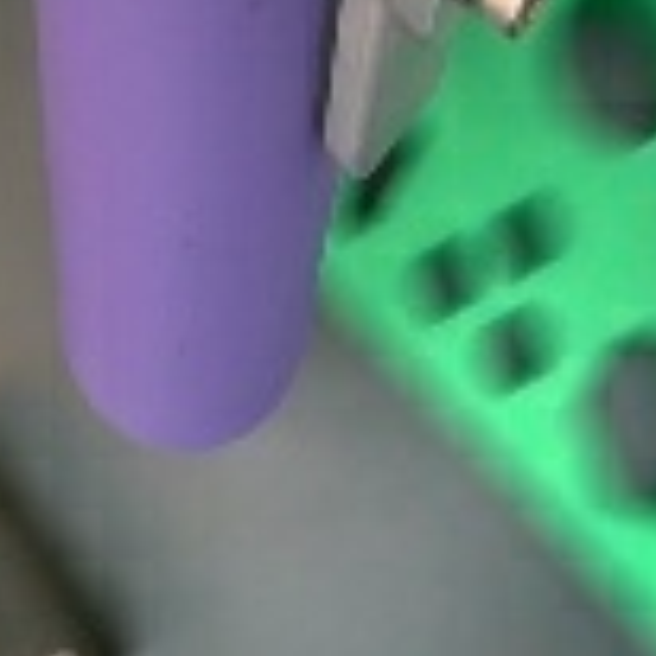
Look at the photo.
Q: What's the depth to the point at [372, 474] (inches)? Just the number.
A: 17.1
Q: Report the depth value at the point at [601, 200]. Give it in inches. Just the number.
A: 15.1
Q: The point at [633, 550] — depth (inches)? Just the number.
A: 14.9
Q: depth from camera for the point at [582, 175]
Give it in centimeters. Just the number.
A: 38.5
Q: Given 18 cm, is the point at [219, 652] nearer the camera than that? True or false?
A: False.
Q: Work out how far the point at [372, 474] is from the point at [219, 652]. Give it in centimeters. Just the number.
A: 8.6
